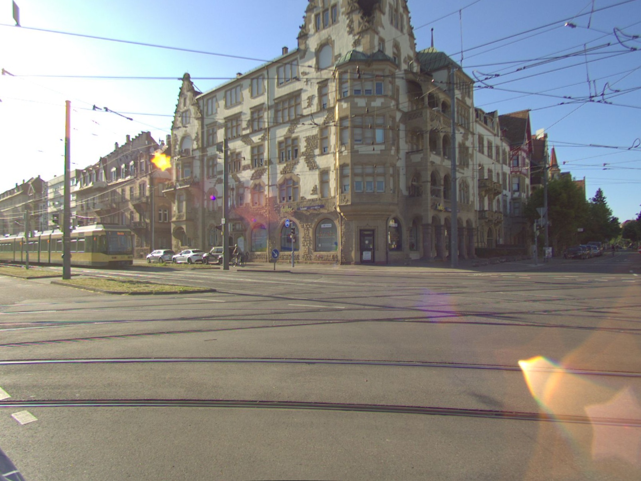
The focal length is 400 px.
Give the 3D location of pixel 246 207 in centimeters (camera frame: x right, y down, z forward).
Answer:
(-746, -327, 3969)

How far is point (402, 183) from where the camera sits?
34109 millimetres

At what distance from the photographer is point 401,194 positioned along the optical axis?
111 feet

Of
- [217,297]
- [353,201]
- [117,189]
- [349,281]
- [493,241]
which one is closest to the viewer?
[217,297]

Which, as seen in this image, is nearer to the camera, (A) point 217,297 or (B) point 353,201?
(A) point 217,297

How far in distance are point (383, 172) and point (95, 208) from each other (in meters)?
52.8

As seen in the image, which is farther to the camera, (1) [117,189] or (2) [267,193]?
(1) [117,189]

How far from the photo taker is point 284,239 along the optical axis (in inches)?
1462

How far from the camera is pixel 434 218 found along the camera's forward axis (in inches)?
1400

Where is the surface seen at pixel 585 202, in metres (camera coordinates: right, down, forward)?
(33.48, -4.66, 52.85)

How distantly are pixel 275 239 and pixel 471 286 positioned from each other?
25221 mm

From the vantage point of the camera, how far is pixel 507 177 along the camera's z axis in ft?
193

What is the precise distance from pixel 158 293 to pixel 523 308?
997 centimetres

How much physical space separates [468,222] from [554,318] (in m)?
35.1

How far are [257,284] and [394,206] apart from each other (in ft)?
60.6

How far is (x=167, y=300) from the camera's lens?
10567mm

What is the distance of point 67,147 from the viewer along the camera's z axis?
18995 mm

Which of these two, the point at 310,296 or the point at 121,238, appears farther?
the point at 121,238

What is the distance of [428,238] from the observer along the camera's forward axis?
33.5 m

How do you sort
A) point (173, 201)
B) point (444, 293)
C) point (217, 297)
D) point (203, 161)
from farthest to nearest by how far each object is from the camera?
point (173, 201) > point (203, 161) > point (444, 293) > point (217, 297)

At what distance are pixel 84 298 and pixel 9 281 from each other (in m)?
9.71

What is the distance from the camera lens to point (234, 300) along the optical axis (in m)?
10.5

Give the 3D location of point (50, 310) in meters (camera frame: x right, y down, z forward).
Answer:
(-6.01, 1.52, 8.52)
